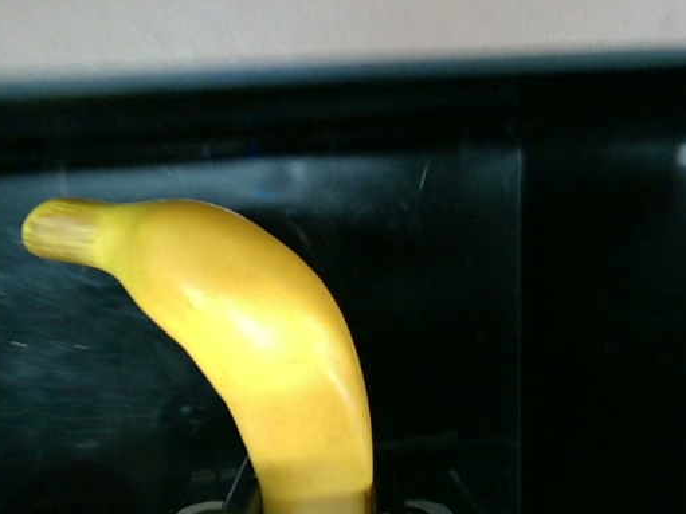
Query: distance from camera to the box wall at x=324, y=105? Roughly is fine.
Result: ~0.19 metres.
Query: Depth of pixel x=594, y=330 from the viewer? Roughly is fine.
Result: ~0.21 metres.
Query: So how far away from us is the banana at x=277, y=357 in this picture? Roughly is fine.
Result: ~0.12 metres.
Query: How far away does pixel x=348, y=281 sit from the point where this was shot? Roughly is fine.
Result: ~0.21 metres.
Query: How far is pixel x=674, y=16 from me, looking through this camera? Roughly is fine.
Result: ~0.22 metres.
Query: How far is pixel x=445, y=141 from where the picture was taken? Roughly is fine.
Result: ~0.21 metres.
Query: Distance between the box wall at x=324, y=105 and pixel x=674, y=16 please
Roughly is fine.
Result: ~0.15 metres.
Query: What's the camera's distance to pixel x=348, y=171? Roughly is fine.
Result: ~0.21 metres.
